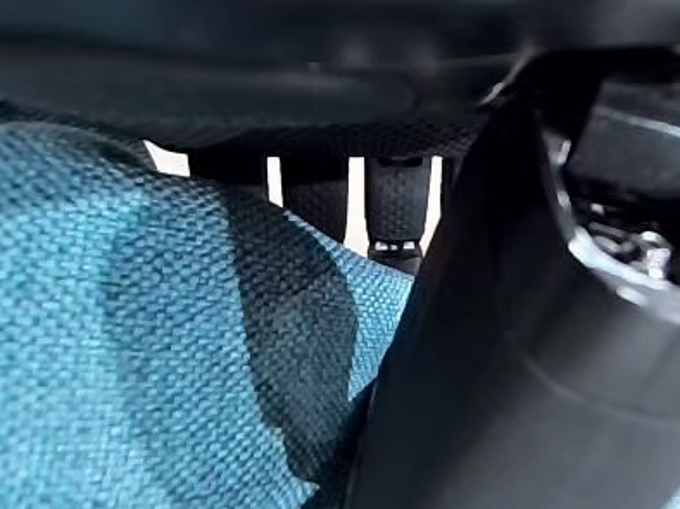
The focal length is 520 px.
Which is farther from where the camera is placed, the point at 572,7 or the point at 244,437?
the point at 244,437

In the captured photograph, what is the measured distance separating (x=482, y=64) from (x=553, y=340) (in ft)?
0.11

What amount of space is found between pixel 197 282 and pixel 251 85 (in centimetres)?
3.0

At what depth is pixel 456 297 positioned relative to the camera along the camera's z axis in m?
0.07

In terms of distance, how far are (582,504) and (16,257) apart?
8.2 centimetres

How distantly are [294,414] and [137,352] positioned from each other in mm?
25

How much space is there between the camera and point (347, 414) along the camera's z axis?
0.09 meters

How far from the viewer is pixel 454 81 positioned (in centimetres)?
6.2

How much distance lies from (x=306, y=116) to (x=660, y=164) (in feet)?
0.15

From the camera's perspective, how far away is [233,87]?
0.06 meters

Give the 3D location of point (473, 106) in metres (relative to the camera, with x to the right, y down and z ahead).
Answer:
(0.019, -0.021, 0.071)

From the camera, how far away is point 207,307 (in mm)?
77

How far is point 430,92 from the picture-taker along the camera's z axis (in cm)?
6.5

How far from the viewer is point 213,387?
0.253 ft

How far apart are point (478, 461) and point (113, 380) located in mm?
50

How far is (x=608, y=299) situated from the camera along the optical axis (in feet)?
0.18

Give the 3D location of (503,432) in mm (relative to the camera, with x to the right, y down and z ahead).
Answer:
(21, 23, 68)

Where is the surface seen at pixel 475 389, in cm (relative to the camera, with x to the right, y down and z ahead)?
(1.8, 1.7, 6.9)

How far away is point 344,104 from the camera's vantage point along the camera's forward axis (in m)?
0.07

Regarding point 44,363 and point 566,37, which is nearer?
point 566,37
